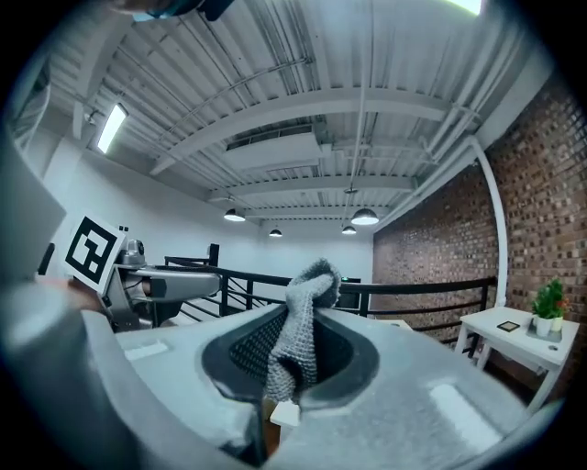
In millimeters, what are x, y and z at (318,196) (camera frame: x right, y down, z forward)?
(715, -1219, 4125)

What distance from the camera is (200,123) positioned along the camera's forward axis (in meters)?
1.52

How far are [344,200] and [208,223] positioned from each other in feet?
14.60

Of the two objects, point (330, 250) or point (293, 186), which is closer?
point (293, 186)

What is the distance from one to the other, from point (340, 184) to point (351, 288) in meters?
2.44

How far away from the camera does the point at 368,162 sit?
2315mm

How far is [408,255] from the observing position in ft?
9.23

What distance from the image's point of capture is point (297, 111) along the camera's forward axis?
1204 mm

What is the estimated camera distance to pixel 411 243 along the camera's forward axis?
271.3cm

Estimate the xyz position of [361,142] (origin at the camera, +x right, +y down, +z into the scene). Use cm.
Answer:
(98.2, -138.9, 170.6)

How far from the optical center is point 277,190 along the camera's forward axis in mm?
3260

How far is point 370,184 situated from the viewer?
2.69 m

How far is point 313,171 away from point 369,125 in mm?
1495

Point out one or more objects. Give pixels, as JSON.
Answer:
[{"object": "grey knitted cloth", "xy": [297, 330]}]

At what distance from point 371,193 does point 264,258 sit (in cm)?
498.1

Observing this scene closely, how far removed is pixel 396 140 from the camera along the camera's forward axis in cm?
154.6

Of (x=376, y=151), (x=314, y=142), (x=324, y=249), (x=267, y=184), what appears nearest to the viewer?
(x=314, y=142)

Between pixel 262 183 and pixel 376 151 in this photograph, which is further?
pixel 262 183
